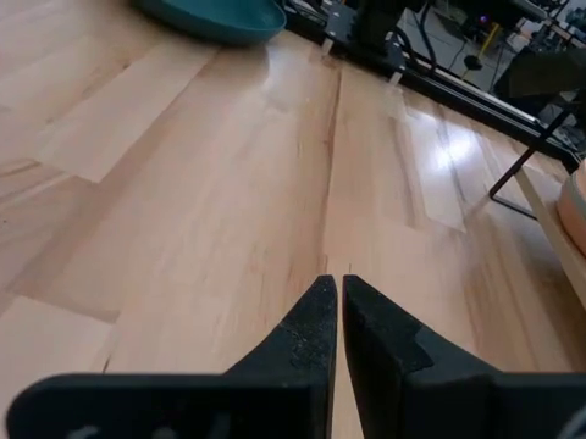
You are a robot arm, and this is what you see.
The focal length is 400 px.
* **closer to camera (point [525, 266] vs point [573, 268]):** point [573, 268]
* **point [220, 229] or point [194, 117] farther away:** point [194, 117]
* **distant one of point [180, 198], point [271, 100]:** point [271, 100]
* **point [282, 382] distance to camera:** 3.4 centimetres
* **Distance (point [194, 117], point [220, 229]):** 11.6 centimetres
